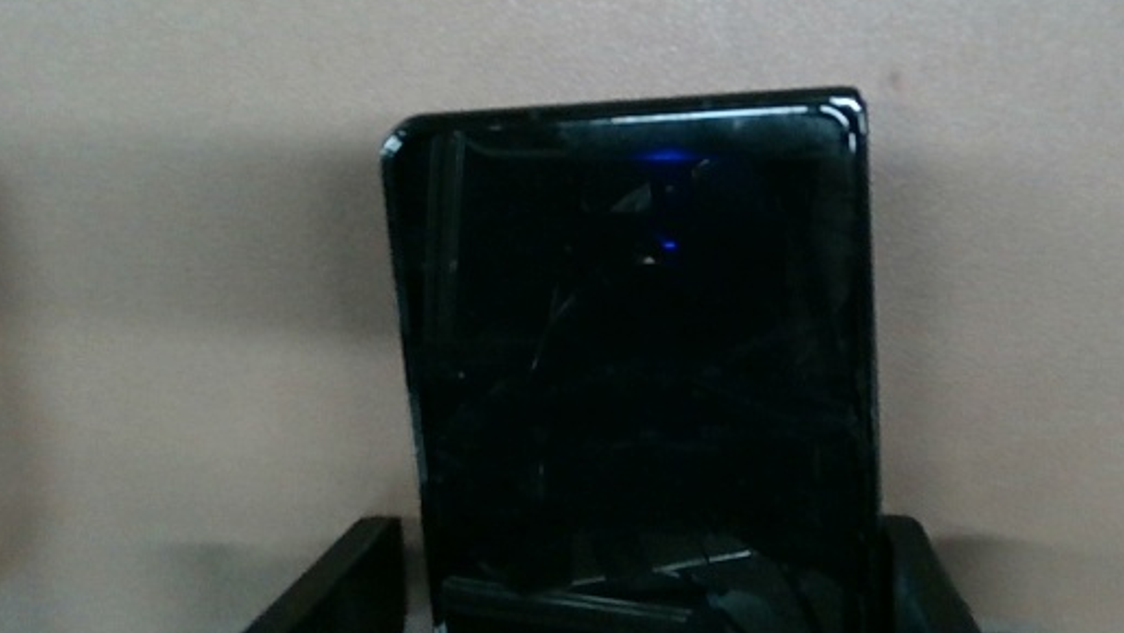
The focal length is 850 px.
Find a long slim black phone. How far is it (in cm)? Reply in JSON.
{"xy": [638, 341], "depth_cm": 12.2}
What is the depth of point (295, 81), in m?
0.128
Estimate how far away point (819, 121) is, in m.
0.117
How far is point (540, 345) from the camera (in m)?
0.122
